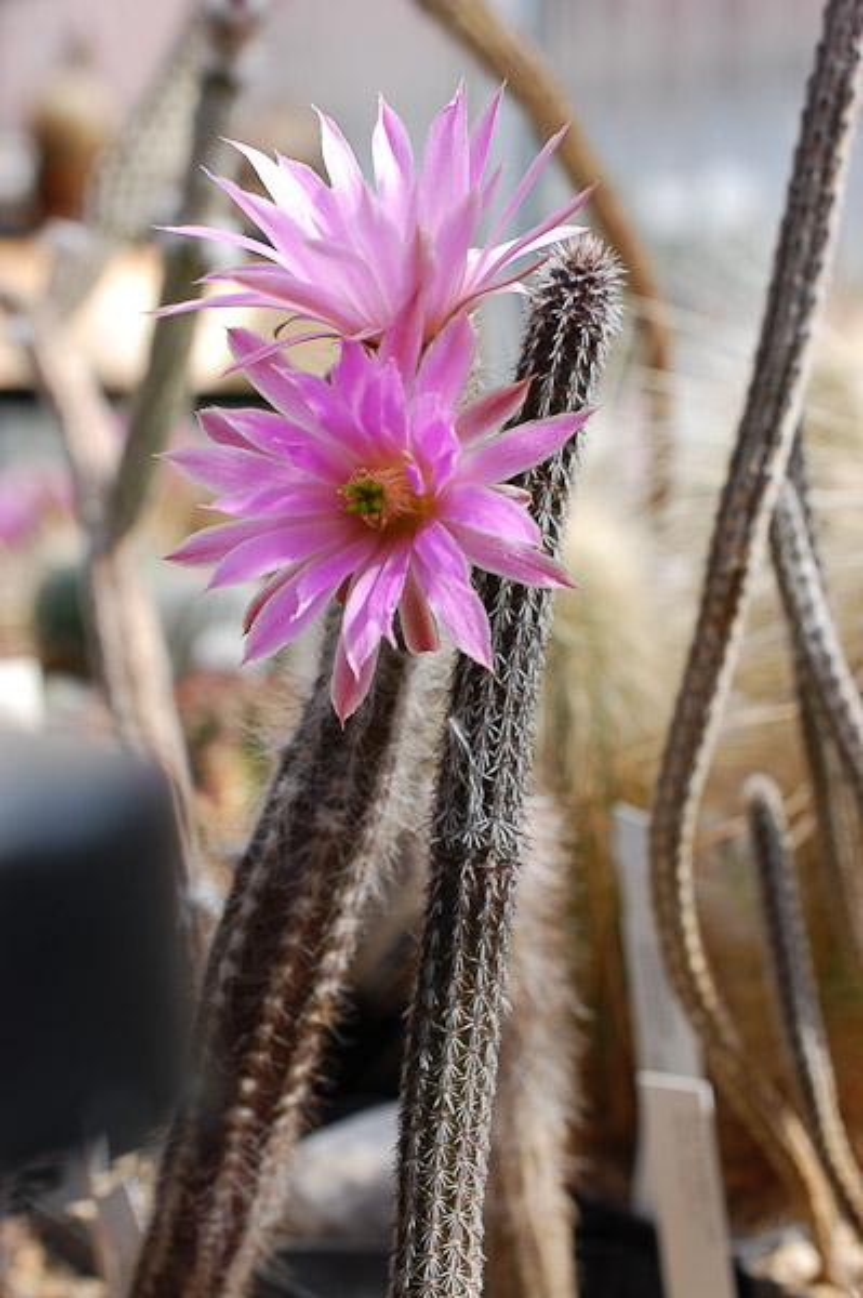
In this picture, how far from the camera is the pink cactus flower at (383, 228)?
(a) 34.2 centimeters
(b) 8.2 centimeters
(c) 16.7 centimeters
a
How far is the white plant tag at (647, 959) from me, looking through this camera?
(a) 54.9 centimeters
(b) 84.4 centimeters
a
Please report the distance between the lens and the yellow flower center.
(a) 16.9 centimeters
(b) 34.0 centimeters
b
